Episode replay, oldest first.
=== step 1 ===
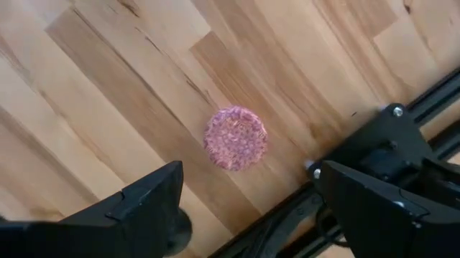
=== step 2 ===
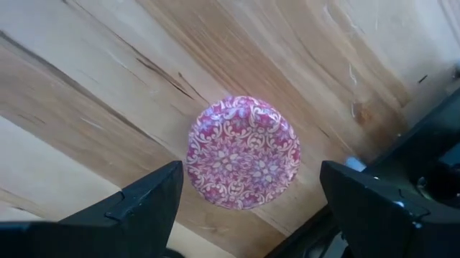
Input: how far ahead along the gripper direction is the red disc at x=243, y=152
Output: 0.018 m
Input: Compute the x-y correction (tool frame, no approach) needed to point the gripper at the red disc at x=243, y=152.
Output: left 0.006 m, then up 0.000 m
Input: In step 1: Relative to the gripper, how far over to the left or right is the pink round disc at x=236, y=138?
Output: left 0.010 m
